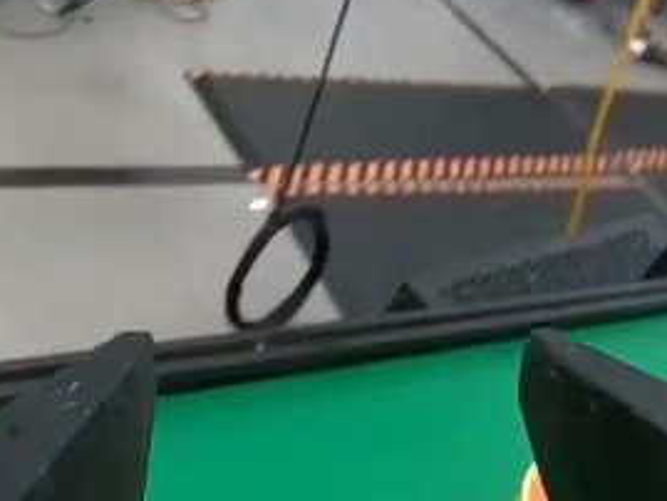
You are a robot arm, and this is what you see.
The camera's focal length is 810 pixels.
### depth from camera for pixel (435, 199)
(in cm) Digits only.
224.1

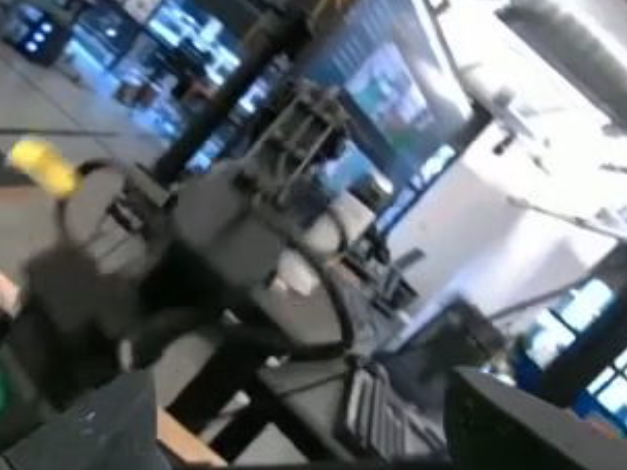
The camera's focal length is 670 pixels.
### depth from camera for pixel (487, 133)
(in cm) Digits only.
478.8

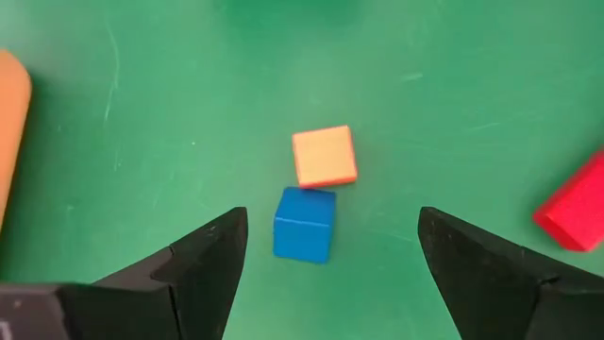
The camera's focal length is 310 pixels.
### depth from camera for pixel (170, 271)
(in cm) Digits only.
6.3

